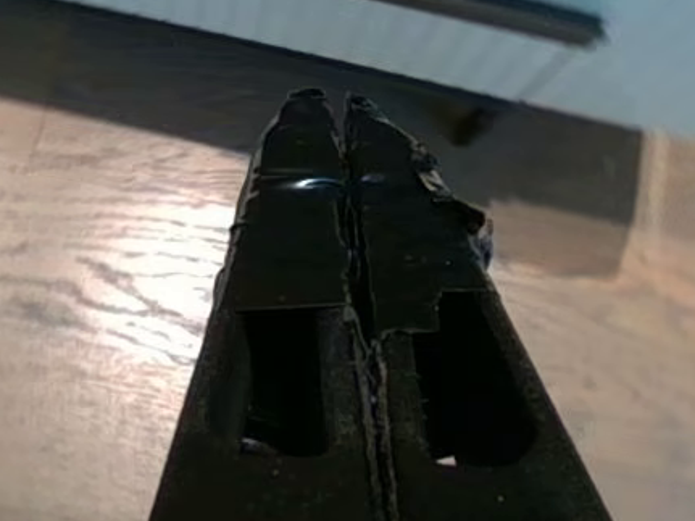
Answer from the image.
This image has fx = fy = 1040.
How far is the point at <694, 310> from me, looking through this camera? roughly 34.0 inches
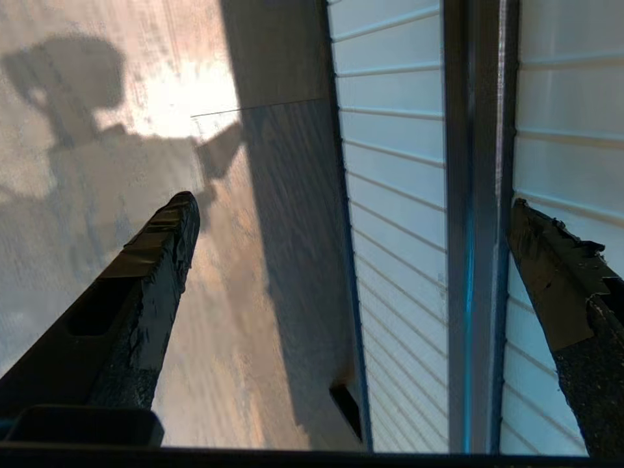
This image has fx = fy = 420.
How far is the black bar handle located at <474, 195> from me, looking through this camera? roughly 5.9 inches
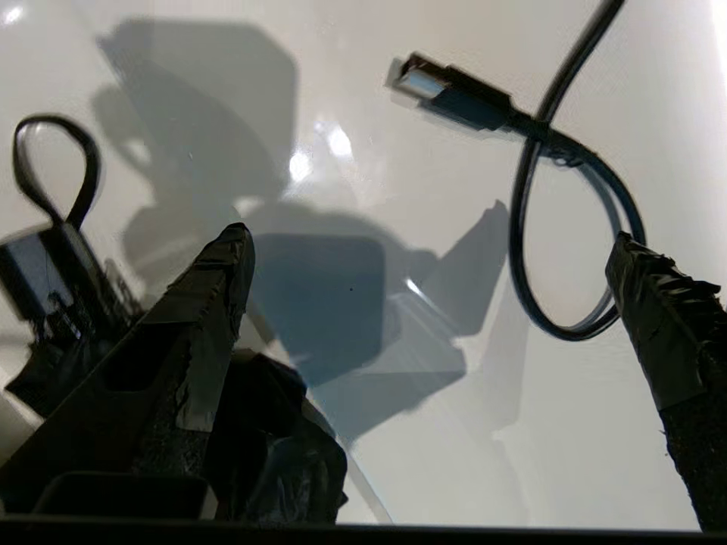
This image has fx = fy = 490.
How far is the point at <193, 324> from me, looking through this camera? roughly 3.5 inches
